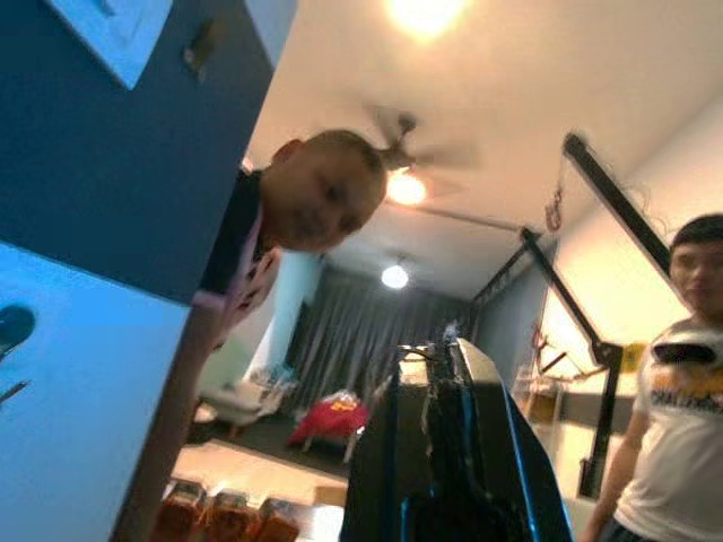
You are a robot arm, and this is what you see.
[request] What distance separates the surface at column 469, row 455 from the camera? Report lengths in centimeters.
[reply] The surface at column 469, row 455 sits 7.2 cm from the camera.
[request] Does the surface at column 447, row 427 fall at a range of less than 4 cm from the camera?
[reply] No
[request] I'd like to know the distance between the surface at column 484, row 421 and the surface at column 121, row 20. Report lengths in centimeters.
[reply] Measured in 3D, the distance from the surface at column 484, row 421 to the surface at column 121, row 20 is 30.5 cm.
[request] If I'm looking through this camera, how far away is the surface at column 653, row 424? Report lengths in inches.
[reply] The z-distance from the camera to the surface at column 653, row 424 is 42.6 in.
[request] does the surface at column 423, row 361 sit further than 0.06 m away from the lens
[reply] Yes
